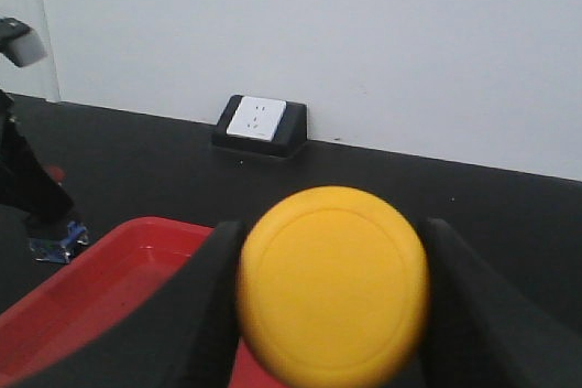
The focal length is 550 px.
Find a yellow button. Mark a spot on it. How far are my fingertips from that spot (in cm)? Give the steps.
Where the fingertips would meet: at (330, 261), depth ≈ 12.0 cm
Yellow button: at (335, 273), depth ≈ 9.4 cm
Forward = object depth - fingertip depth = 9.4 - 12.0 = -2.6 cm
Right of the fingertips ≈ 0.1 cm
Down from the fingertips ≈ -0.4 cm
Total distance = √(forward² + right² + down²) = √((-2.6)² + 0.1² + (-0.4)²) = 2.6 cm
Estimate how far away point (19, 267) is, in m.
0.64
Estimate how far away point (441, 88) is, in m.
0.88
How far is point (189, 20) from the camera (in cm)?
99.4
